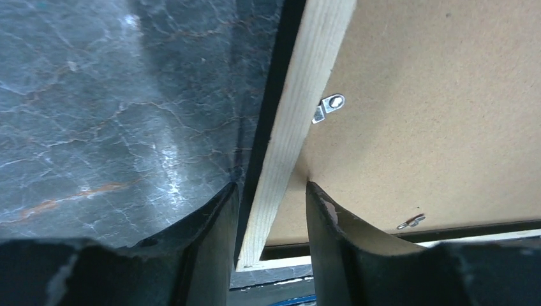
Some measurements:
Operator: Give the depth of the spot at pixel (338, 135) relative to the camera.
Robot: roughly 13.3 cm
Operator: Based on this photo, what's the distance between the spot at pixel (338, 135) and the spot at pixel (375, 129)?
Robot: roughly 1.9 cm
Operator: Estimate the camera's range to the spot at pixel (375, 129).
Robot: roughly 13.5 cm
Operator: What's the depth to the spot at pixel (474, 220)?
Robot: roughly 23.9 cm
